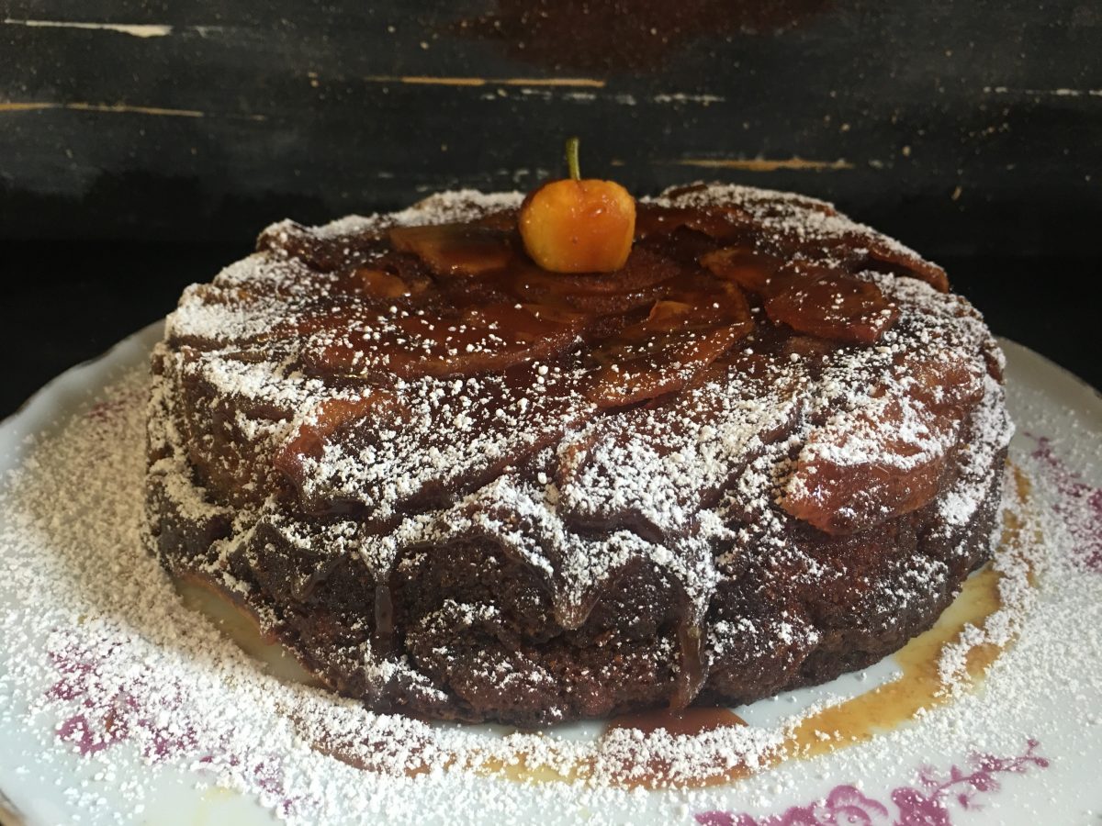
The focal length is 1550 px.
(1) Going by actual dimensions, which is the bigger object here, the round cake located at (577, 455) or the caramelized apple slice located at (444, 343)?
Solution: round cake
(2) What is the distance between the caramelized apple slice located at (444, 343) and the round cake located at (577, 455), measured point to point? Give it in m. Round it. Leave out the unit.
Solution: 0.05
